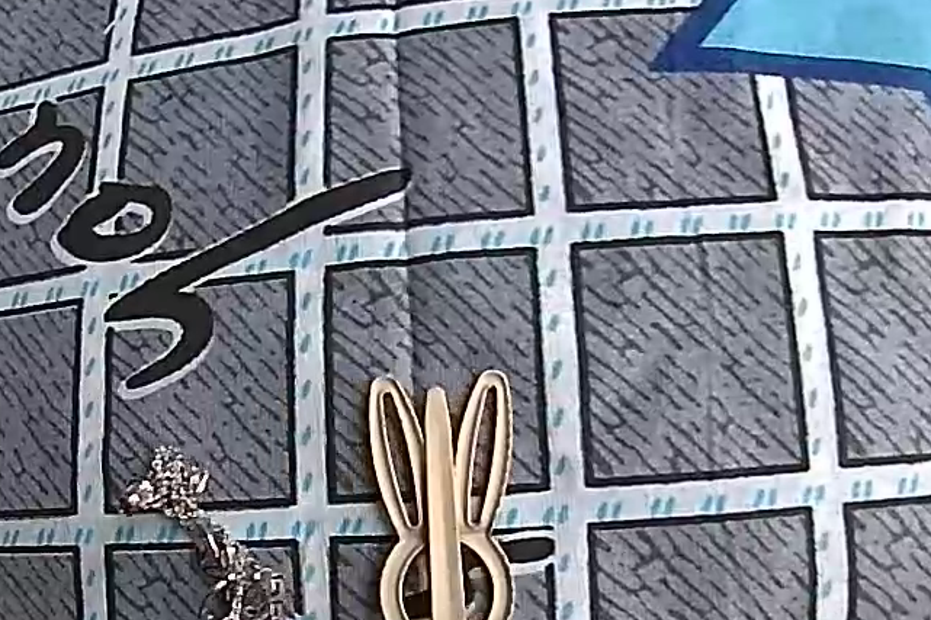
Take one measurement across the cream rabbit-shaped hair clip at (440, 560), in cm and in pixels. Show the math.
Actual span ≈ 1.7 cm
Opposite edges: (385, 560), (506, 560)
Span in pixels = 506 − 385 = 121 px
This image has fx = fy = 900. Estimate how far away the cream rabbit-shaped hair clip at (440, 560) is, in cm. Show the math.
Depth = focal length × actual span / span in pixels = 900 × 1.7 / 121 = 12.6 cm
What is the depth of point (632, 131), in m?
0.129
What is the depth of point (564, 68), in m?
0.132
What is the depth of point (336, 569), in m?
0.128
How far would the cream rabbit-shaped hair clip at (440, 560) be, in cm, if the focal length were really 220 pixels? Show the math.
Depth = focal length × actual span / span in pixels = 220 × 1.7 / 121 = 3.1 cm
